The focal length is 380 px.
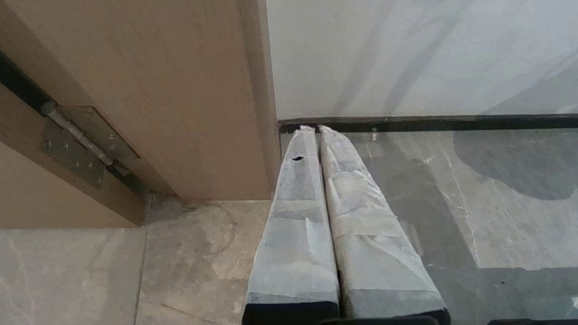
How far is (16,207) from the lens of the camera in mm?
583

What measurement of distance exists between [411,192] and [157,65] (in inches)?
22.35

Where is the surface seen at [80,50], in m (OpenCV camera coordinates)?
(-0.190, -0.102, 0.337)

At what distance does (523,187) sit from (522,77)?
0.232 m

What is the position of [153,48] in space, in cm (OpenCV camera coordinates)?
(-12.2, -10.2, 33.4)

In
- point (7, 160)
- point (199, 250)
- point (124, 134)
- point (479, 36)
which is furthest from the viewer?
point (199, 250)

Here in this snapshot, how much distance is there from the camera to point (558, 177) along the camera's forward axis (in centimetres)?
76.8

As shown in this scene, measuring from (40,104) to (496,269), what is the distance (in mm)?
767

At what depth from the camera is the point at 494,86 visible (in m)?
0.683

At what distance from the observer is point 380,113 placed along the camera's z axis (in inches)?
30.07

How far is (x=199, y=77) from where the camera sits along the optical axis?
375 millimetres

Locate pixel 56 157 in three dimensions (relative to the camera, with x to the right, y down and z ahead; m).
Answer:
(-0.289, -0.007, 0.460)

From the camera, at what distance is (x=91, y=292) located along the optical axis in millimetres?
669

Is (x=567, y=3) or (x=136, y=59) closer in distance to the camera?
(x=136, y=59)

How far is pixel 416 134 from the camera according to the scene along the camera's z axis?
0.811 m

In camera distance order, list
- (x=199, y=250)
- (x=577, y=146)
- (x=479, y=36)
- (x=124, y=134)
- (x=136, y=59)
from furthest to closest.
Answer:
(x=577, y=146) → (x=199, y=250) → (x=479, y=36) → (x=124, y=134) → (x=136, y=59)

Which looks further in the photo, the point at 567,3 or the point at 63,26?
the point at 567,3

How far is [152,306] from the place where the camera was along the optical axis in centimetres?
66.7

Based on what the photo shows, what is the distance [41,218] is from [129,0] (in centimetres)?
51.6

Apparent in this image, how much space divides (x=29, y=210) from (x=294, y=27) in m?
0.508

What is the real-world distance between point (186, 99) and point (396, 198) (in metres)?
0.494

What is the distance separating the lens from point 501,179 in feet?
2.515

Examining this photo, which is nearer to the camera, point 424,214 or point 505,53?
point 505,53
